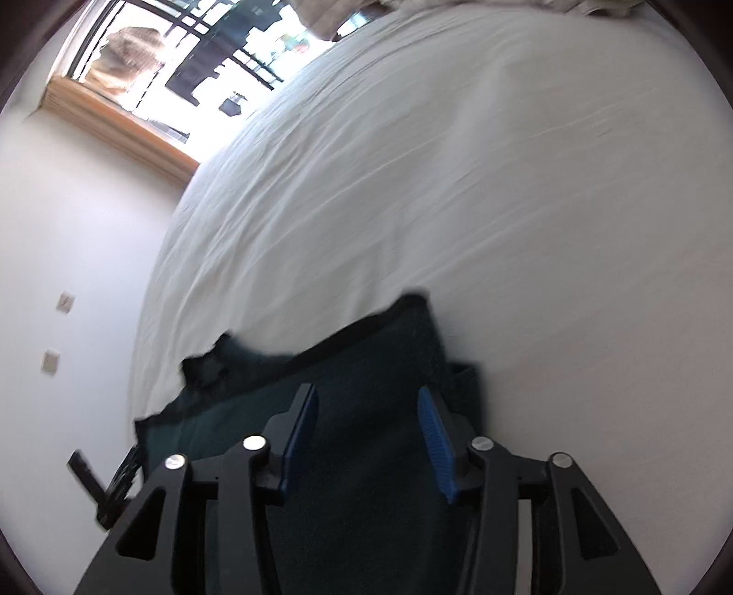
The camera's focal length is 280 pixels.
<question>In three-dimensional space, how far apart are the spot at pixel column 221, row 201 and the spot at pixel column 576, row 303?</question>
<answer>About 0.627 m</answer>
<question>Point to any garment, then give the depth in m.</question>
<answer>column 366, row 361, 0.160 m</answer>
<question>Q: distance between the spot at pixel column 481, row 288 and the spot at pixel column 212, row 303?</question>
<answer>About 0.334 m</answer>
